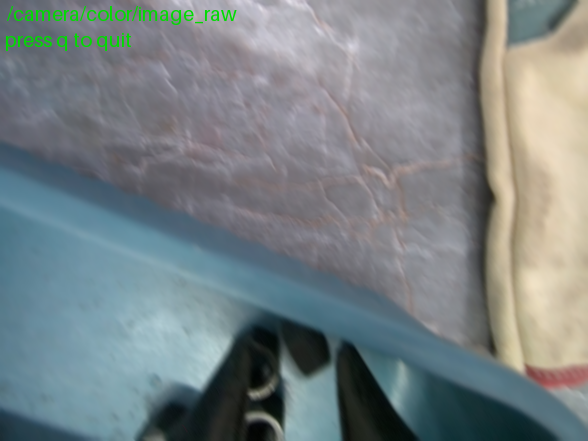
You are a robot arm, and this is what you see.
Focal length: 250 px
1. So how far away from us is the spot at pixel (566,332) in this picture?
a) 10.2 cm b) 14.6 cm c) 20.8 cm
a
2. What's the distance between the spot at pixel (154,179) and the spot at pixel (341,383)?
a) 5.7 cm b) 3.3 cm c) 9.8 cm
c
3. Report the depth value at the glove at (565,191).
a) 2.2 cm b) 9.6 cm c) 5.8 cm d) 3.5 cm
b
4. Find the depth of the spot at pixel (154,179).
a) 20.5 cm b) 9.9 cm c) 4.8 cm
b
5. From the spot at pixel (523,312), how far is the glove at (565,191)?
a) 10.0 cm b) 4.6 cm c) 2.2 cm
b
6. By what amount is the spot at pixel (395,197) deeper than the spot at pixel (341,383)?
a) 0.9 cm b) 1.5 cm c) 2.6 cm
c
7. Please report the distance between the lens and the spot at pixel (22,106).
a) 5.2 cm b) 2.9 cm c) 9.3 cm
c
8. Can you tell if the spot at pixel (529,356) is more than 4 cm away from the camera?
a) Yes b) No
a
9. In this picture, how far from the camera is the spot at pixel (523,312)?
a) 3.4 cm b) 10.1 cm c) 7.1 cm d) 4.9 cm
b
